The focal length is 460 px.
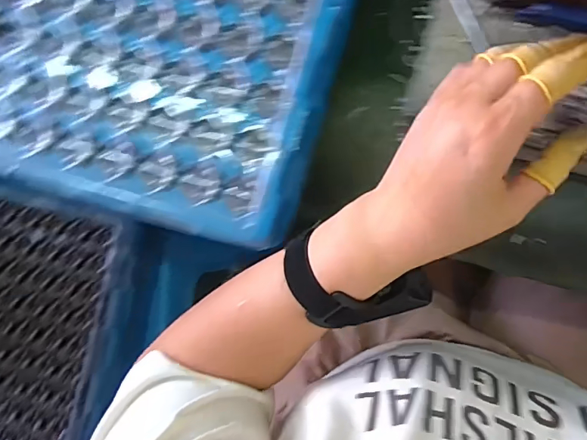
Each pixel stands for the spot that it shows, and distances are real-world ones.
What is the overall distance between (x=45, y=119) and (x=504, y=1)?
0.372 metres

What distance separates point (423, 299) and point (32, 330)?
0.600 meters

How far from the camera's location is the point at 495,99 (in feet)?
0.700

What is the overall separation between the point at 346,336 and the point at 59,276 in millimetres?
418

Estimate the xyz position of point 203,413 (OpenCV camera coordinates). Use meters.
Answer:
(-0.052, 0.116, 0.278)

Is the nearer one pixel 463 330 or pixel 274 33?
pixel 274 33

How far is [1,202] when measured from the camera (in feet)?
2.336

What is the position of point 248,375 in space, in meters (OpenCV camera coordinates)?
(-0.029, 0.106, 0.312)

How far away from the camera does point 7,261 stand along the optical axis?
0.705 meters

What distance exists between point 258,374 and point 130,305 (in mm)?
440

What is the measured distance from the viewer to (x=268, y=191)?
34.6 cm

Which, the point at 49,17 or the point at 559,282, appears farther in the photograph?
the point at 49,17

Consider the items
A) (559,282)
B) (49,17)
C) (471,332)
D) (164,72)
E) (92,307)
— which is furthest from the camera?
(92,307)

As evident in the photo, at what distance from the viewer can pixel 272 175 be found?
34.7 cm

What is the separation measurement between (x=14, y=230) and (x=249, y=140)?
1.606 ft

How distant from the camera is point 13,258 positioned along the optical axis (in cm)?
69.5

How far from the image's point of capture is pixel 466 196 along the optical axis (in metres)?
0.223

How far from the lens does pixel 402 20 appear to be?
38.5 cm

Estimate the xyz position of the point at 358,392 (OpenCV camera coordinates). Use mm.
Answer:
(42, 109, 279)

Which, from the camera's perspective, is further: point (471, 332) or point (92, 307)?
point (92, 307)

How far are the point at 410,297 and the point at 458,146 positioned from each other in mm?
123

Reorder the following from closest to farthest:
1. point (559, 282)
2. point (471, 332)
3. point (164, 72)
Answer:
point (559, 282), point (164, 72), point (471, 332)

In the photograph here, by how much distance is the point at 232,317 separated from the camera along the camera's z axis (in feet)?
1.000
